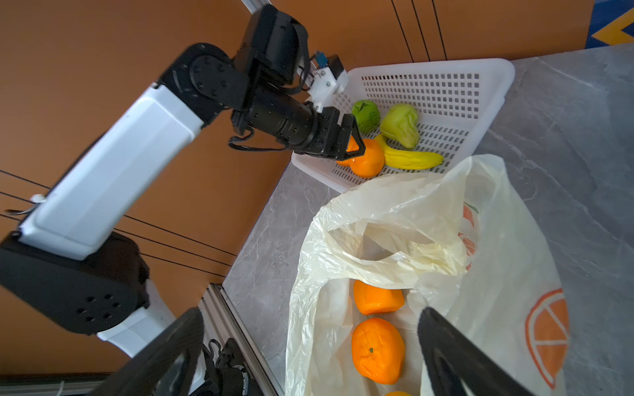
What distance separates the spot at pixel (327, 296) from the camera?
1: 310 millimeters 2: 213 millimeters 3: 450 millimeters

1

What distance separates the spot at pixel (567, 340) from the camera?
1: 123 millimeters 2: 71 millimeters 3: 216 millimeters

1

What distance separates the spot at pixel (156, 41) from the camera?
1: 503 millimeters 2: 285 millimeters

1

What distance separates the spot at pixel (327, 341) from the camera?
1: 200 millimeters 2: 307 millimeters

2

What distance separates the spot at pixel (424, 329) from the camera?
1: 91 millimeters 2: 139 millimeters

1

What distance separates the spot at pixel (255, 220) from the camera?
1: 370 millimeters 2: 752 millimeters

2

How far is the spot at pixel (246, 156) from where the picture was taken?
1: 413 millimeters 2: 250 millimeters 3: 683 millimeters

3

